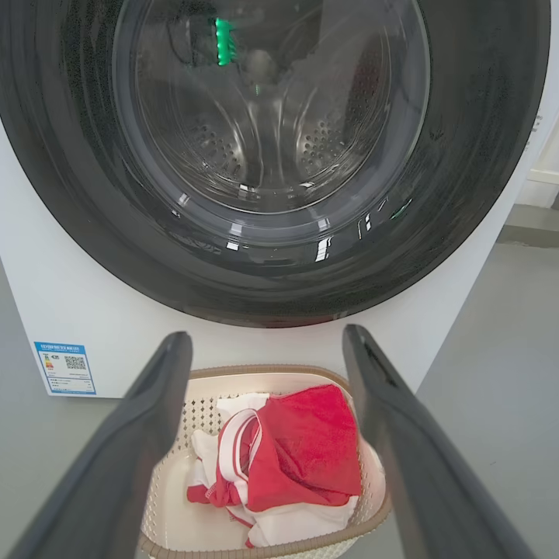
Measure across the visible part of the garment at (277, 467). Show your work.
Real size ≈ 20.7 cm
Edges: (190, 477), (357, 458)
Size in the image = sqrt((357 - 190)^2 + (477 - 458)^2) = 168 px
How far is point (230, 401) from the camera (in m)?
0.507
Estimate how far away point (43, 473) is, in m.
0.476
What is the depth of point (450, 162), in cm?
35.6
